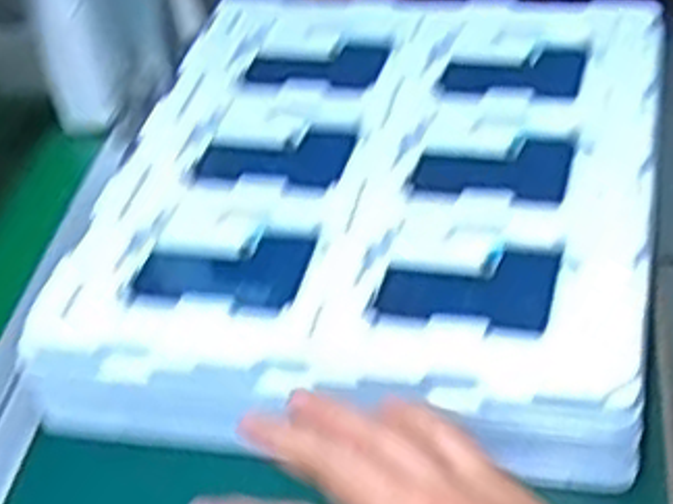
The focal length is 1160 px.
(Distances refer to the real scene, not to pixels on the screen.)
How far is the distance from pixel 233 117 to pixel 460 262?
0.180 meters

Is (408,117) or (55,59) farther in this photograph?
(55,59)

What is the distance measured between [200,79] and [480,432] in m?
0.299

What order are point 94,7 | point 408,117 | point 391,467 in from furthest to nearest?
point 94,7
point 408,117
point 391,467

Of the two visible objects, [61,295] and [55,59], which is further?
[55,59]

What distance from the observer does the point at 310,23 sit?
73.8 centimetres

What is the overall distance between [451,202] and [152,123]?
7.57 inches

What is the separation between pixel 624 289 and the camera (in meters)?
0.514

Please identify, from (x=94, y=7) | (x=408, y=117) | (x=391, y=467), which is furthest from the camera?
(x=94, y=7)

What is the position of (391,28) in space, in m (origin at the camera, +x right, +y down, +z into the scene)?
(0.034, -0.139, 0.717)

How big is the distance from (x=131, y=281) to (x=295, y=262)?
7.9cm

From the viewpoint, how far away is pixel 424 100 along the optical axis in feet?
2.147

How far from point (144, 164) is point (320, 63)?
135 mm

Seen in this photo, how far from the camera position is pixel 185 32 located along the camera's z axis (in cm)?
76.8

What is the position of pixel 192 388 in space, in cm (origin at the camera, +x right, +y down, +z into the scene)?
(-6.5, 6.2, 52.6)

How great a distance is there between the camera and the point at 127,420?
1.805 feet

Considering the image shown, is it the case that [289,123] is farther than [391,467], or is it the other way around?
[289,123]

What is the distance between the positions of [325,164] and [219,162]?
5.8cm

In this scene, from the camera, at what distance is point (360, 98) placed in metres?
0.657

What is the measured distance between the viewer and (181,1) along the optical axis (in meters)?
0.758

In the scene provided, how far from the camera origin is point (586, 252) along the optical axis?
1.781 ft

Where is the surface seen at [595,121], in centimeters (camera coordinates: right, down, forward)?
(13.9, -7.0, 61.9)

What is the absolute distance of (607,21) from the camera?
679 mm
